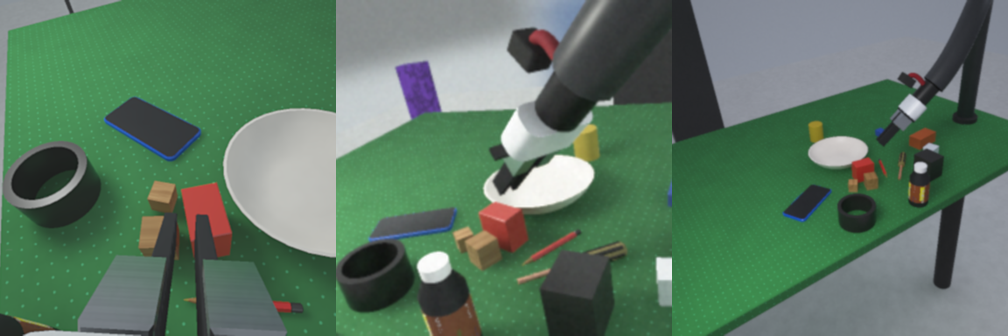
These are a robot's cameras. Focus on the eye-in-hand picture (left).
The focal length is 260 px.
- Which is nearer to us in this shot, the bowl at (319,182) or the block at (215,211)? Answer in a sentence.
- Comparing the bowl at (319,182) with the block at (215,211), the nearer to the camera is the block.
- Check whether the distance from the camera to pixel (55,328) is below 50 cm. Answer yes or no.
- yes
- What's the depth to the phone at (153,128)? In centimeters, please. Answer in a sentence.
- Looking through the camera, the phone at (153,128) is about 38.2 cm away.
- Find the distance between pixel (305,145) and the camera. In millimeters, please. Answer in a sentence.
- Along the camera's viewing axis, pixel (305,145) is 320 mm out.
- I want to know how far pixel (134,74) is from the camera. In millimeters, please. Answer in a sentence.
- The camera is separated from pixel (134,74) by 491 mm.
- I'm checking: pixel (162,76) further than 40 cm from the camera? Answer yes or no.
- yes
